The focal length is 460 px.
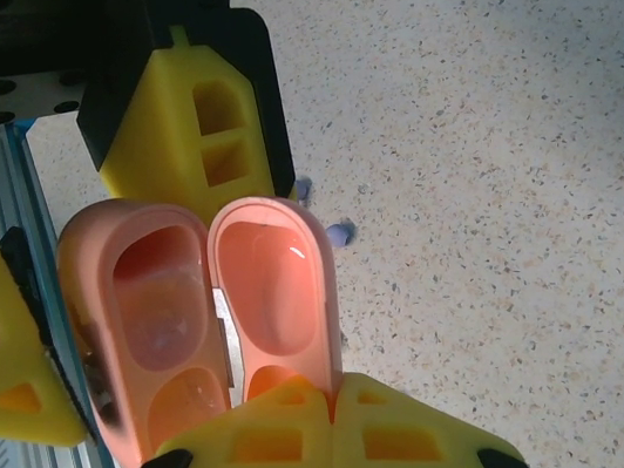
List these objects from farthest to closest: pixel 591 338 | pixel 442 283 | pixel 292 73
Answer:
pixel 292 73 > pixel 442 283 > pixel 591 338

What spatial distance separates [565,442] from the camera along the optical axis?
0.22m

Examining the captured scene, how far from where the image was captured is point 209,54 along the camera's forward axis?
88 mm

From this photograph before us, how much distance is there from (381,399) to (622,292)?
0.20 m

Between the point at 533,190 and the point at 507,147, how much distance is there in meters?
0.03

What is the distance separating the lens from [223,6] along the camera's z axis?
0.295 ft

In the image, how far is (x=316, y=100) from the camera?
0.36 m

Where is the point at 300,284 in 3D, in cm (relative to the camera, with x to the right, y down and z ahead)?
(-0.2, 0.9, 8.0)

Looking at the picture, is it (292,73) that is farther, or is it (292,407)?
(292,73)

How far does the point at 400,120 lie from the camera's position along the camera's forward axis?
0.31 meters

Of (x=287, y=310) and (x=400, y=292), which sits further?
(x=400, y=292)

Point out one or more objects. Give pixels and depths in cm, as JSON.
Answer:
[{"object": "open coral charging case", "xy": [144, 294], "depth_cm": 8.7}]

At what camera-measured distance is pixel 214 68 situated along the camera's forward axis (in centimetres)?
8.9

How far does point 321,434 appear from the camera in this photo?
0.223ft

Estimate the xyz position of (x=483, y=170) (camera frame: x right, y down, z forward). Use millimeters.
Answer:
(104, -38, 273)

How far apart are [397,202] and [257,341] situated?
0.740 feet

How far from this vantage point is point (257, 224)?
8.0 cm

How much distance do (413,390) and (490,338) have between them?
0.05 metres
